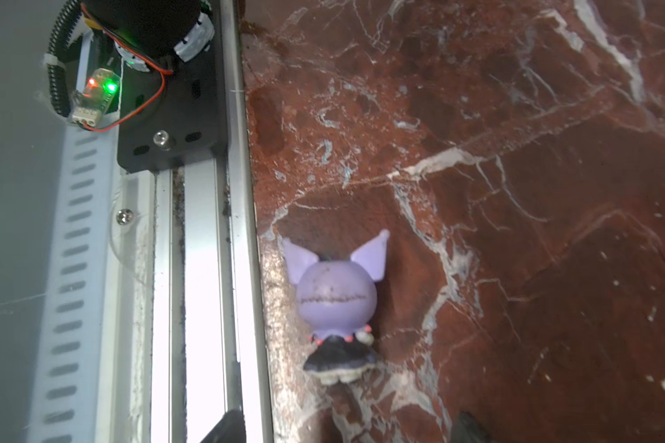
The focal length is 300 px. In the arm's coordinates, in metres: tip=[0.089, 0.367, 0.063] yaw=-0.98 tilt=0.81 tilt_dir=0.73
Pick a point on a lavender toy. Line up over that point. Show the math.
Lavender toy: pixel (335, 285)
Going straight down, the gripper lands at: (356, 402)
Error right in the picture ≈ -0.005 m
Error up in the picture ≈ 0.047 m
Picture right, in the arm's axes = (cos(yaw), sin(yaw)) = (cos(-0.98), sin(-0.98)) = (0.557, -0.830)
Picture up, in the arm's axes = (-sin(yaw), cos(yaw)) = (0.830, 0.557)
Move = error right × picture right + error up × picture up = -0.005 × (0.557, -0.830) + 0.047 × (0.830, 0.557) = (0.036, 0.030) m
Goal = tip + move = (0.089, 0.367) + (0.036, 0.030) = (0.125, 0.397) m
Length of the move = √(0.036² + 0.030²) = 0.047 m
Lined up to begin with (within 0.02 m)? 0.047 ≥ 0.02, so no
